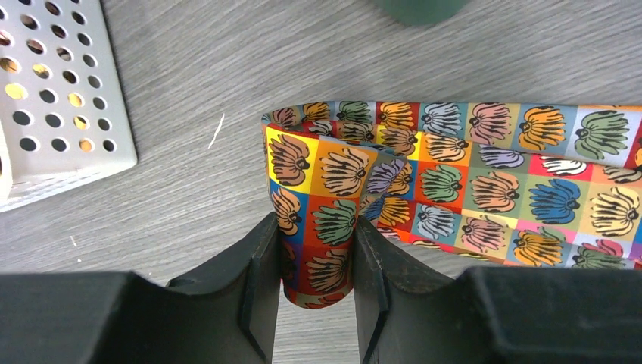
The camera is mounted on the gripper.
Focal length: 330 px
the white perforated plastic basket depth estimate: 0.198 m
